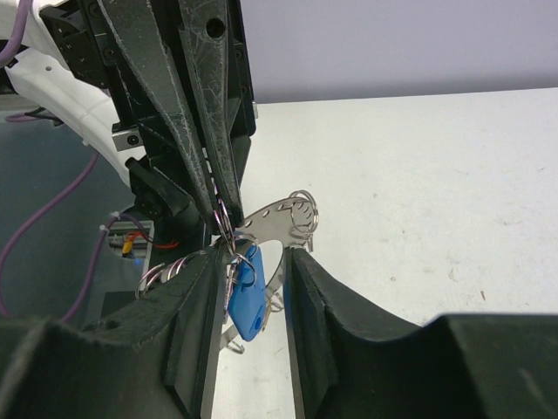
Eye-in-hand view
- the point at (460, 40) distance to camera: 64.7 cm
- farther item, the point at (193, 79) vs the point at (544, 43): the point at (544, 43)
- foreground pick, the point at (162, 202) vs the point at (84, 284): the point at (162, 202)
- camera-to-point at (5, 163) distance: 62.1 cm
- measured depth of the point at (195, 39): 15.0 cm
